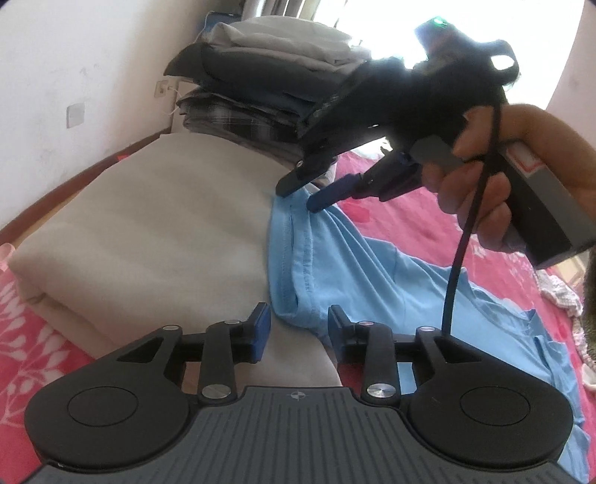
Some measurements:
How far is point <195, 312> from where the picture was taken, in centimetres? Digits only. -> 13.5
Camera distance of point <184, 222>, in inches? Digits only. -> 7.5
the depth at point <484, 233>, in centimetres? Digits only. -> 12.5
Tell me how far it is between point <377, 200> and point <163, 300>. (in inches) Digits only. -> 15.8
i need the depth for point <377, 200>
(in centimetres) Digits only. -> 46.2
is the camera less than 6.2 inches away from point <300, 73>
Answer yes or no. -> No
